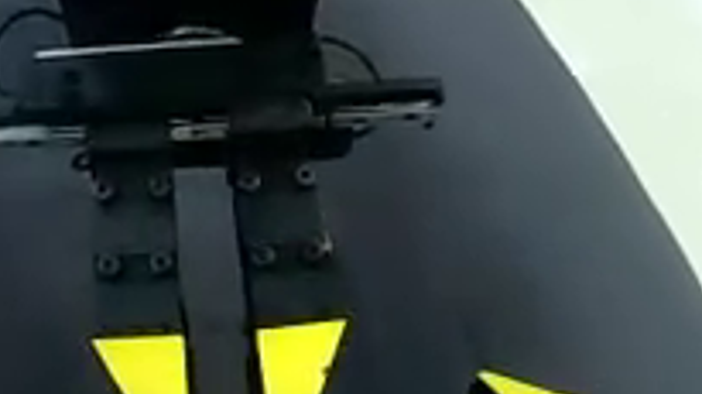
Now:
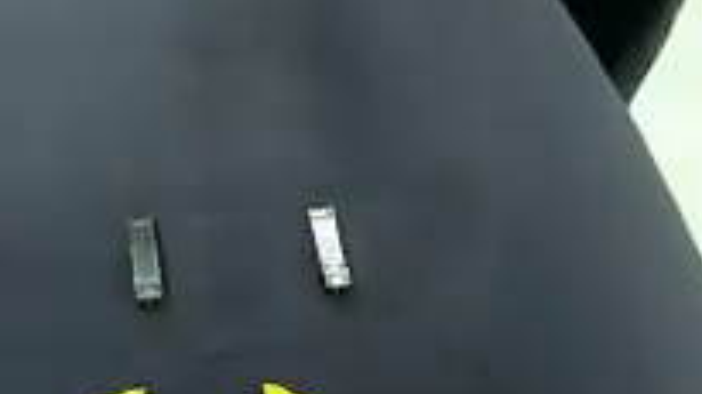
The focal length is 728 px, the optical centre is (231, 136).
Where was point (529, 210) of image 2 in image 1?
[491, 171]
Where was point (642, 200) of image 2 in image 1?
[594, 154]
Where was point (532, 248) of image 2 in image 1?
[498, 205]
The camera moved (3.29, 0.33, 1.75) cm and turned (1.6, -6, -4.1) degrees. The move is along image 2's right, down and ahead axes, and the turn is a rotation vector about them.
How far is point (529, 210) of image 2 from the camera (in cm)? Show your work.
In image 1: (491, 171)
Lens distortion: too large to triangulate
Depth by eye ~ 42.2 cm
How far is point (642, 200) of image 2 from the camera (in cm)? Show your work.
In image 1: (594, 154)
Lens distortion: too large to triangulate
Depth by eye ~ 42.6 cm
